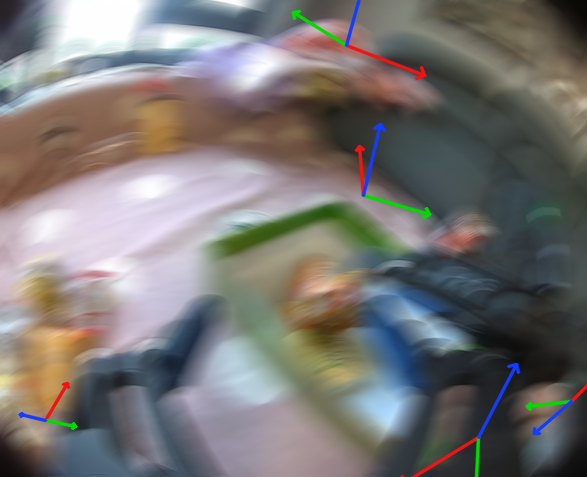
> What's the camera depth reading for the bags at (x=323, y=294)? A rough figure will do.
18 cm
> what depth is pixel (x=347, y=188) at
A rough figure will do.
55 cm
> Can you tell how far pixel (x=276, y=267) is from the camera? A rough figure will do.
28 cm
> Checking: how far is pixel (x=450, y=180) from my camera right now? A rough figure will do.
57 cm
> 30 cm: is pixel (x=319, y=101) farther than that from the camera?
yep
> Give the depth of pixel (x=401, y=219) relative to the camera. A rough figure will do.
55 cm
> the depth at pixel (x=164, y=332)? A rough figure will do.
18 cm
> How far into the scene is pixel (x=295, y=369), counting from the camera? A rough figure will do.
14 cm
